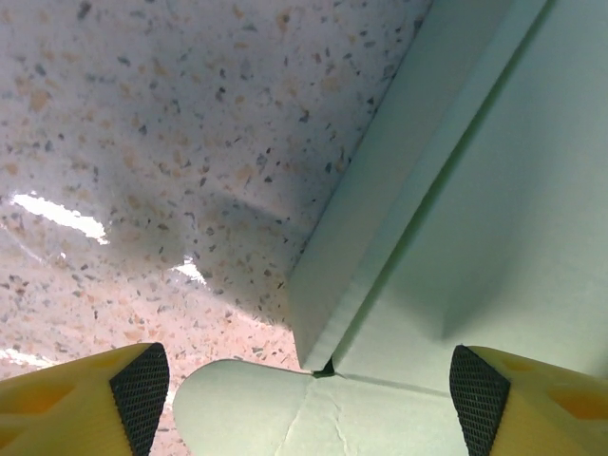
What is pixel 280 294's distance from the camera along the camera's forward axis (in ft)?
0.43

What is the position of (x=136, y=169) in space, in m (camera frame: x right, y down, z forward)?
(-0.047, -0.016, 0.102)

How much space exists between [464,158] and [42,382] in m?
0.09

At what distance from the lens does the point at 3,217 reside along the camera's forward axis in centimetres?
10.0

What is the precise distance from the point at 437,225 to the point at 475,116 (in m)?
0.02

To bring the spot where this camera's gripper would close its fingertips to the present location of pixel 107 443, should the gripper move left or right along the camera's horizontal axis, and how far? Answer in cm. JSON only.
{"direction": "left", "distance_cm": 3.7}

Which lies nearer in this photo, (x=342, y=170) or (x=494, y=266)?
(x=494, y=266)

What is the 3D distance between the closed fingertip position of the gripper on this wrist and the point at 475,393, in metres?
0.04

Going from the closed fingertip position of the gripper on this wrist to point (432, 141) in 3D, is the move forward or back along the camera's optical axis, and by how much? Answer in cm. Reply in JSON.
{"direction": "back", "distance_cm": 1.8}

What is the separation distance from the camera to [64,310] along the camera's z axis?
11.5cm

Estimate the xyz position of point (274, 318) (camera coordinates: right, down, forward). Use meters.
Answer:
(-0.011, 0.033, 0.133)

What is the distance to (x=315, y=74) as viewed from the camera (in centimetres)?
10.3

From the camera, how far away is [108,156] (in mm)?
99

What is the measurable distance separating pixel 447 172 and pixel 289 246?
0.06 meters

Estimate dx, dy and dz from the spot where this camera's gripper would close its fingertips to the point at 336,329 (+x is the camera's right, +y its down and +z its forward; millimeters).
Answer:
(6, -10, -6)

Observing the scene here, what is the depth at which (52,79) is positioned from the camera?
0.294 ft

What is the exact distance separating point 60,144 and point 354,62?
0.270 feet

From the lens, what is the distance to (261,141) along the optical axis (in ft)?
0.35

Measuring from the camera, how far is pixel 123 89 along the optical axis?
0.308ft

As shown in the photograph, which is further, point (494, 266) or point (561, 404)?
point (494, 266)

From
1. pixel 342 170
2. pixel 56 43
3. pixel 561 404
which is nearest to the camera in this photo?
pixel 561 404

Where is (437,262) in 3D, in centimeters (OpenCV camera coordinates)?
(3.1, 0.8, 8.5)

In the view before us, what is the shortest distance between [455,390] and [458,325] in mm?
16

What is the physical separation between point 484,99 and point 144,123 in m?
0.08

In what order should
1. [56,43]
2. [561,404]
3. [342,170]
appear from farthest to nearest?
[342,170], [56,43], [561,404]

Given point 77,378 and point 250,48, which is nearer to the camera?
point 77,378

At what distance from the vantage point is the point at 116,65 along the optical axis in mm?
91
